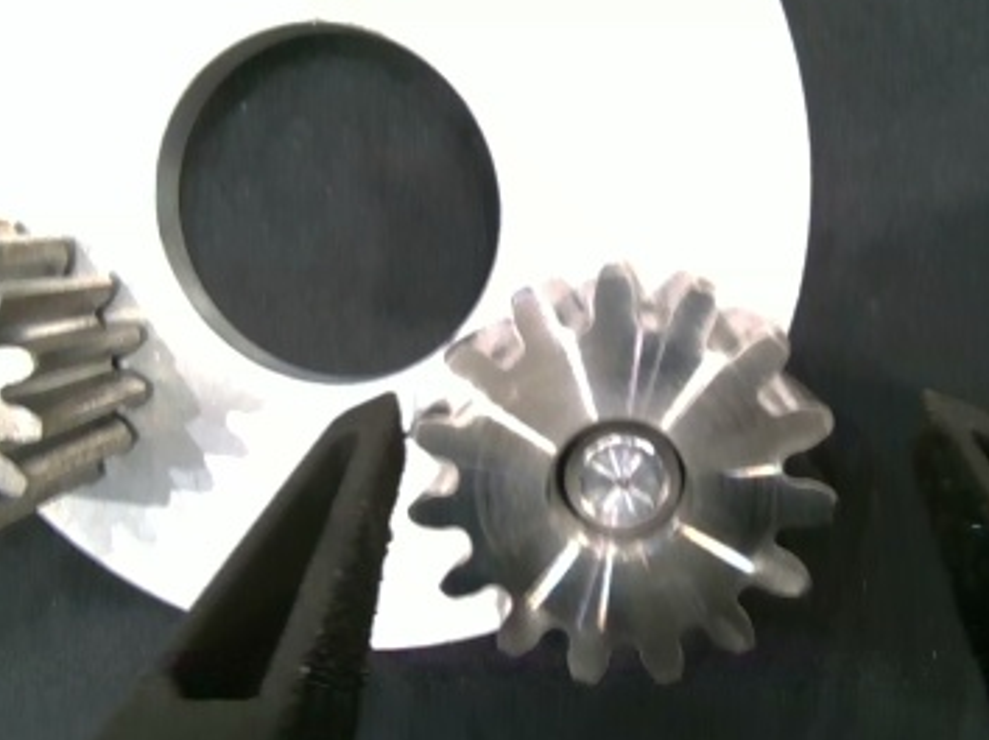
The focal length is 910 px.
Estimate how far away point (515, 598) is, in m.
0.109
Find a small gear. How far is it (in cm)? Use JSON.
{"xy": [627, 423], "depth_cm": 10.5}
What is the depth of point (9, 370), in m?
0.109
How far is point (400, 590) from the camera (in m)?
0.143
